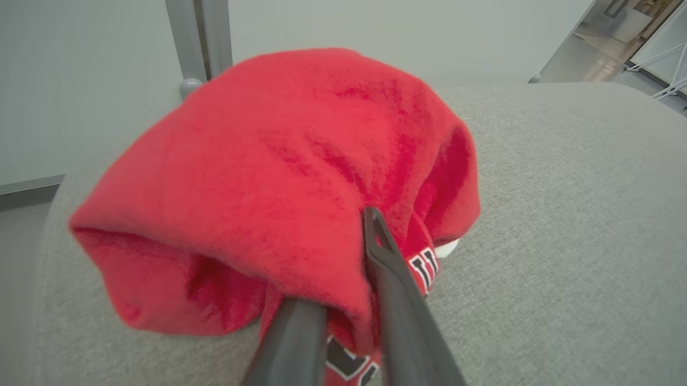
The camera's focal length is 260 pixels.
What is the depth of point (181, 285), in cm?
9.3
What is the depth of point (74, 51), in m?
0.328
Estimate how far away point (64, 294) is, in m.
0.126
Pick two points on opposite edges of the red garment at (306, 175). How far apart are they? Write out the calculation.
Actual size ≈ 14.0 cm
Edge pixels: (185, 333), (390, 67)
Apparent size = √((390 − 185)² + (333 − 67)²) = 336 px
